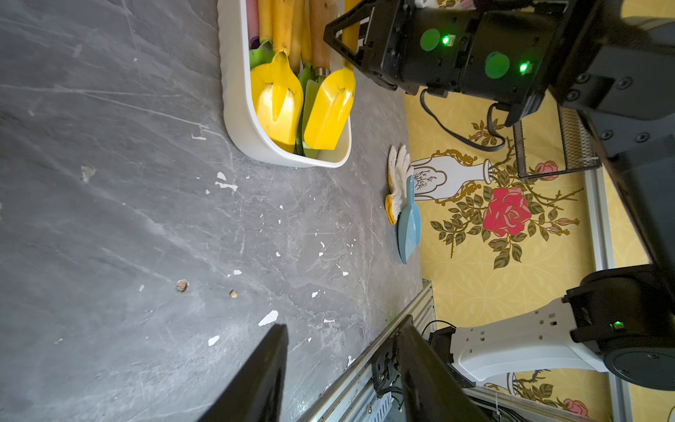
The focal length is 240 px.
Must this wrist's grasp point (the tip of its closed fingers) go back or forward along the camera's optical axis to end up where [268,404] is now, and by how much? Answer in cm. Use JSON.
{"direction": "back", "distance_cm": 1.8}

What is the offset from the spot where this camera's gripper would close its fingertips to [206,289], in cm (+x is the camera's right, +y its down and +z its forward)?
(-12.4, 2.5, 12.6)

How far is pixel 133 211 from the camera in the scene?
0.184 metres

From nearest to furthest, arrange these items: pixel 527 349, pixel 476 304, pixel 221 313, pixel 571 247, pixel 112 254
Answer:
1. pixel 112 254
2. pixel 221 313
3. pixel 527 349
4. pixel 571 247
5. pixel 476 304

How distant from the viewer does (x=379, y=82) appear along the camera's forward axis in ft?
0.801

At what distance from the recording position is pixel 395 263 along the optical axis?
567 mm

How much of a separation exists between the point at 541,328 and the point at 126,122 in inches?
19.66

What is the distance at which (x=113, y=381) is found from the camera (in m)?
0.166

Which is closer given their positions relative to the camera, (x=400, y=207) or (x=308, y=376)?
(x=308, y=376)

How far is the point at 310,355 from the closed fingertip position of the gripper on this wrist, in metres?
0.267

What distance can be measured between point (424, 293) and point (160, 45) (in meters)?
0.751

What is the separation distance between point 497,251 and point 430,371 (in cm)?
73.3

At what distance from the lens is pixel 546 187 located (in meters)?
0.597

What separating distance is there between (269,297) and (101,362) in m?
0.141

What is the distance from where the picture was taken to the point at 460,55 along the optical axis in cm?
18.1

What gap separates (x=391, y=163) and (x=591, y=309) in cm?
41.0

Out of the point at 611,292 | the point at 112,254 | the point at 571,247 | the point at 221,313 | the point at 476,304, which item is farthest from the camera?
the point at 476,304

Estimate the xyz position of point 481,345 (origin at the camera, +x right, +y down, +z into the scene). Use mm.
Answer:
(225, 207, 369)

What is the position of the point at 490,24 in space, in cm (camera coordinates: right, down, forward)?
(10.7, -11.8, 16.4)

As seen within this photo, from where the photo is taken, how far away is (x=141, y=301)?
0.183m

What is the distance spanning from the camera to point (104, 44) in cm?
18.0

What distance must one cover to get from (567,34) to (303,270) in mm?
321

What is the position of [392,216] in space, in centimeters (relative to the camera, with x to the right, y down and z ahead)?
(12.8, 2.6, 55.1)

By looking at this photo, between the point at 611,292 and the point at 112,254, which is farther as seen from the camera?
the point at 611,292

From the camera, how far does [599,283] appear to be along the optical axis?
27.6cm

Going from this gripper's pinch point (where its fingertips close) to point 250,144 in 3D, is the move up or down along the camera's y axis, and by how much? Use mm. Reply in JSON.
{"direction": "up", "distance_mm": 106}

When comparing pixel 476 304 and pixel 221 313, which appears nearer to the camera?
pixel 221 313
